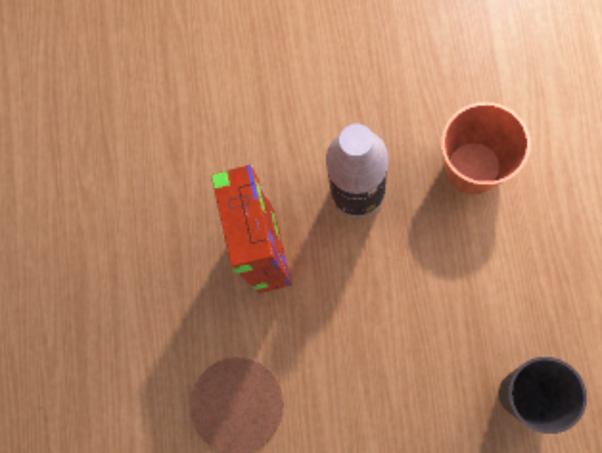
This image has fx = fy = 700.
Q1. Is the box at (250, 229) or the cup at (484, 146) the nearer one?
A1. Between the box at (250, 229) and the cup at (484, 146), the one more in the foreground is the box.

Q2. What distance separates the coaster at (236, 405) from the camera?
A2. The distance from the camera to the coaster at (236, 405) is 74.7 cm.

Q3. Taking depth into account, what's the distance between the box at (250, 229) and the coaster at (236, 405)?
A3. Straight-line distance, the box at (250, 229) to the coaster at (236, 405): 23.2 cm.

